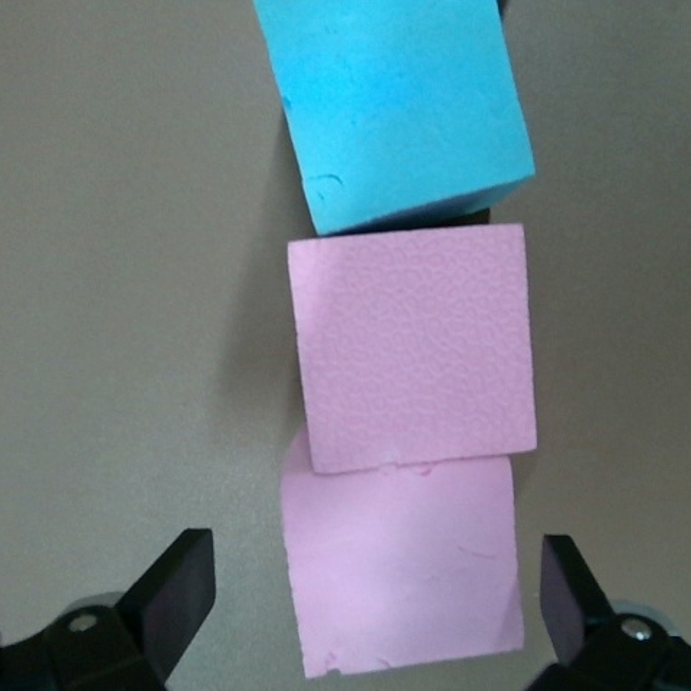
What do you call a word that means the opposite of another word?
An antonym

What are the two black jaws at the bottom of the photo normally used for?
Gripping and holding objects

Are my fingertips within 8.4 centimeters of the light blue foam cube at <402, 107>? (Y/N)
N.

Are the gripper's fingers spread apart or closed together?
Open, spread apart

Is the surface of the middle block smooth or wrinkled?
Wrinkled

